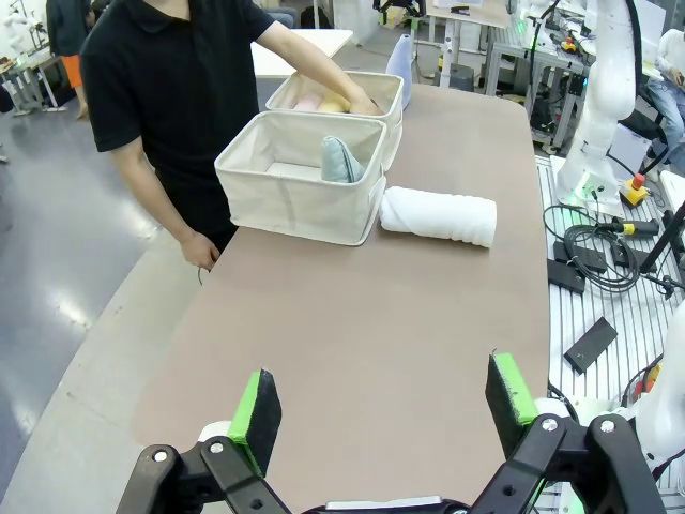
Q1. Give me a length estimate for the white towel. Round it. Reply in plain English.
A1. Around 21 cm, longest side.

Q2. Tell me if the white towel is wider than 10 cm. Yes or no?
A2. No.

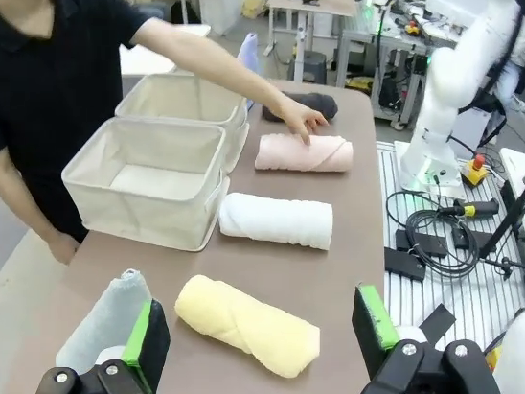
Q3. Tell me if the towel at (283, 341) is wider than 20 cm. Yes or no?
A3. No.

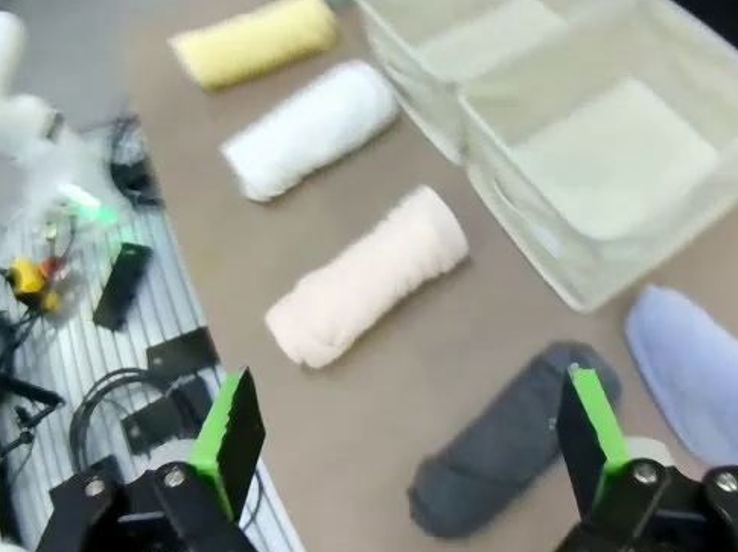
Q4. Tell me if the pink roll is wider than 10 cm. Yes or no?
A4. No.

